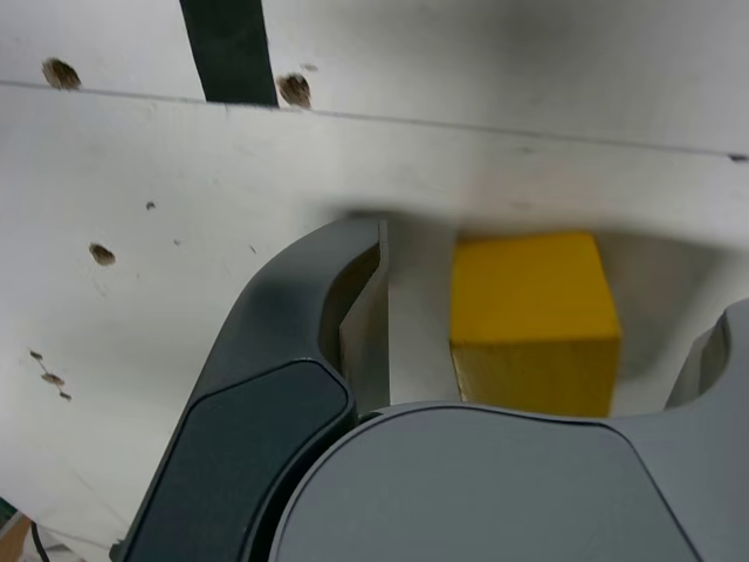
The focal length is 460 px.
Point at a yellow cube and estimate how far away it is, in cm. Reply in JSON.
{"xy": [534, 322], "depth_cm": 10.9}
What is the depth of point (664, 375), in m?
0.165
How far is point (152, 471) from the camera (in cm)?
30.0
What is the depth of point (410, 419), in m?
0.062
